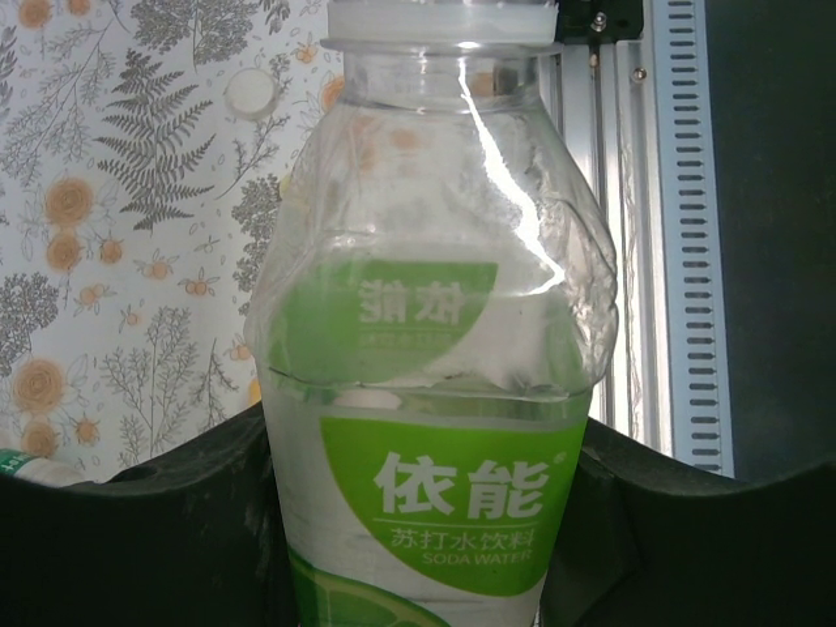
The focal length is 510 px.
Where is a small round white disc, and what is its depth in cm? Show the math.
Position in the image: (248, 89)
Edges: (241, 116), (263, 71)
Apparent span = √((263 − 241)² + (116 − 71)²) = 50 px
Real span ≈ 4.2 cm
Distance from the camera = focal length × real span / apparent span = 510 × 4.2 / 50 = 42.8 cm
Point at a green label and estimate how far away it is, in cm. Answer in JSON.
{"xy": [438, 490], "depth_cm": 7.5}
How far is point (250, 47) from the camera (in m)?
0.417
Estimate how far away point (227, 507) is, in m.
0.074
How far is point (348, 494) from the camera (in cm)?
7.8
